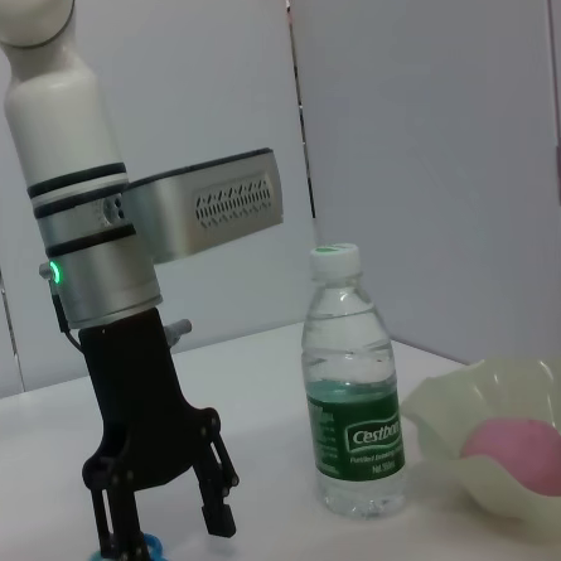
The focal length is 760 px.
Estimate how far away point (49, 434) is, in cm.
75.3
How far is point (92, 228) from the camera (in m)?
0.421
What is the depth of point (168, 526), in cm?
54.0
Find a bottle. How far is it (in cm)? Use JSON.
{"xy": [347, 359], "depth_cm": 49.4}
